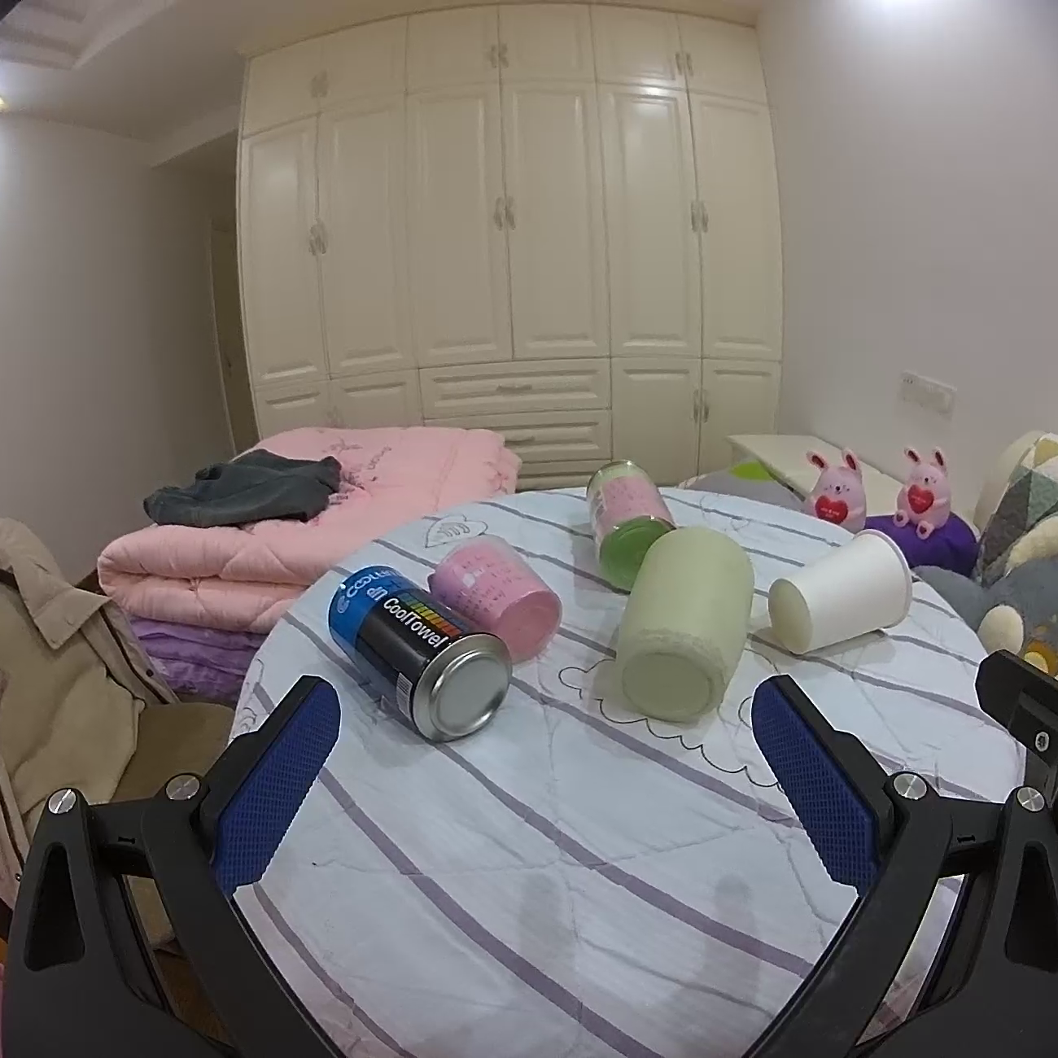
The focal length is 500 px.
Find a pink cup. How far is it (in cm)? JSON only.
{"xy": [483, 578], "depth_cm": 30.9}
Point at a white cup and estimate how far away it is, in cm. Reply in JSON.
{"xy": [849, 592], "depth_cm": 27.4}
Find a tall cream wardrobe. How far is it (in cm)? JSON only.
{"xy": [514, 222], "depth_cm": 171.7}
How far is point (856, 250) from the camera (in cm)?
125.9
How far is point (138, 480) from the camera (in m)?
2.183
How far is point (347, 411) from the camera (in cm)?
200.2
